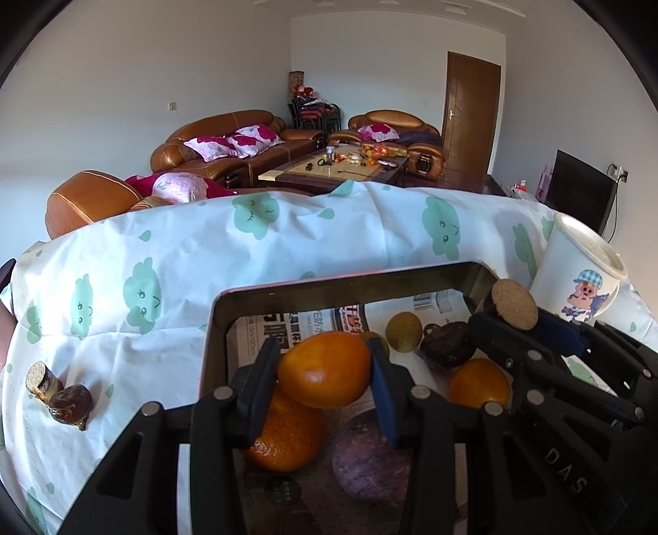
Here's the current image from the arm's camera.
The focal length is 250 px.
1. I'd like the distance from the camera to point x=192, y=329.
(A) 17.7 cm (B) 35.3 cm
A
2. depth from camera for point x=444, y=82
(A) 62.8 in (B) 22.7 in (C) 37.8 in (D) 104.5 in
D
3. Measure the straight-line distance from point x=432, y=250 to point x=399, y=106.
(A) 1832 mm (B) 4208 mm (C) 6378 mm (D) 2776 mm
B
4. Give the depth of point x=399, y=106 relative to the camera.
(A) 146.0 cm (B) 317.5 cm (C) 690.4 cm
B
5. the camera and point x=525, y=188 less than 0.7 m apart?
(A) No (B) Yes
A
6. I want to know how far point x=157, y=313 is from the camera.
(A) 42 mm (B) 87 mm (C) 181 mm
C
